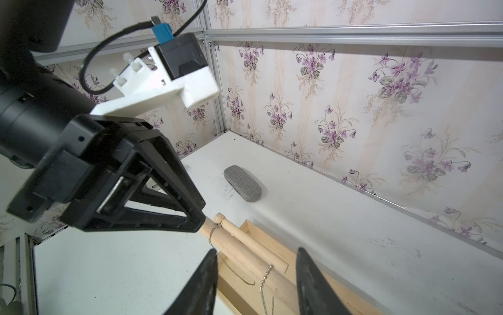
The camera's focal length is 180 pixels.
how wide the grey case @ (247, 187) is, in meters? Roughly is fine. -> about 0.06 m
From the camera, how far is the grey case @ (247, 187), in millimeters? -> about 535 mm
